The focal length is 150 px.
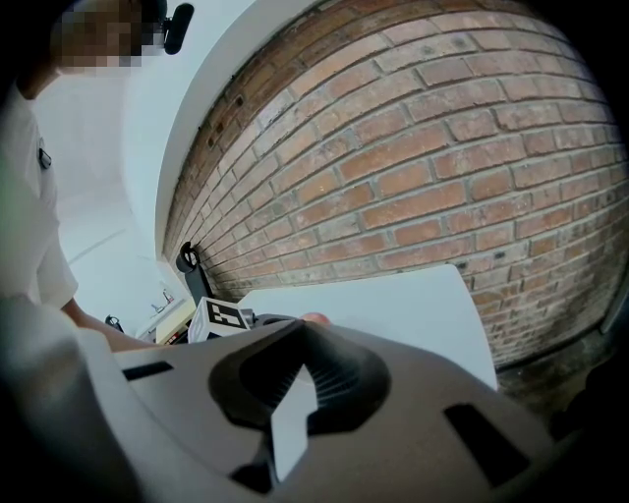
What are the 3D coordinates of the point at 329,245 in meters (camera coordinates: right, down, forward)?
(0.046, -0.015, 0.400)

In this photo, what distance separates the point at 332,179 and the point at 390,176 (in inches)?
4.88

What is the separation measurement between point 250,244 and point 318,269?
28.7 cm

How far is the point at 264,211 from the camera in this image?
0.442 meters

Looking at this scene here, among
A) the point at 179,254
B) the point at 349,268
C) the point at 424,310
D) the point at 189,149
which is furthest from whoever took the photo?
the point at 179,254

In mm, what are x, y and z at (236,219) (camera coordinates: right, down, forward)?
(-286, -117, 518)

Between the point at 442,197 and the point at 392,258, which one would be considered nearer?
the point at 442,197

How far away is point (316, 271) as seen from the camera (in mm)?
464

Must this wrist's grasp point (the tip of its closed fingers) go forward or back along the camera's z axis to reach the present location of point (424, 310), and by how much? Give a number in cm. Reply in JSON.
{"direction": "forward", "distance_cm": 11.7}

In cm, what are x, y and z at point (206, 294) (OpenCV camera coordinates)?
(-54.4, 22.5, 65.7)

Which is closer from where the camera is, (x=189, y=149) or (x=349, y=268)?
(x=349, y=268)

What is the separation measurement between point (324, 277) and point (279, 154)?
372mm

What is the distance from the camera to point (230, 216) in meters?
0.526

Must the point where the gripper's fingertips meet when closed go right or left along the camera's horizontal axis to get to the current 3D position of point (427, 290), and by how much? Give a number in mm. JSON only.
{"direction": "right", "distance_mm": 242}

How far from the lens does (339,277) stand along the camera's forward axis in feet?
1.431

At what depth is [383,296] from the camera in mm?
311

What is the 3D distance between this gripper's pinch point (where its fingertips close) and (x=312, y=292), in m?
0.368

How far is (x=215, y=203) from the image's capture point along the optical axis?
0.532 metres

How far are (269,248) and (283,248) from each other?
62 millimetres

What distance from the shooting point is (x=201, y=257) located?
2.779 ft

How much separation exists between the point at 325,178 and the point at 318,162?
1.54 inches

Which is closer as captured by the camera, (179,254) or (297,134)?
(297,134)

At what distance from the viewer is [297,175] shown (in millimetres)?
343

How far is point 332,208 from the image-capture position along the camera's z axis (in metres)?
0.348

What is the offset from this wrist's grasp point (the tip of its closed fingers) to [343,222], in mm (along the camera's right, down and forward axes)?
(82, -121, 246)

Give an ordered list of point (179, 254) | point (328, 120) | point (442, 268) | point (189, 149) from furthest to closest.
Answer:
point (179, 254), point (189, 149), point (442, 268), point (328, 120)

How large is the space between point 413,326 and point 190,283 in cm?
119.5
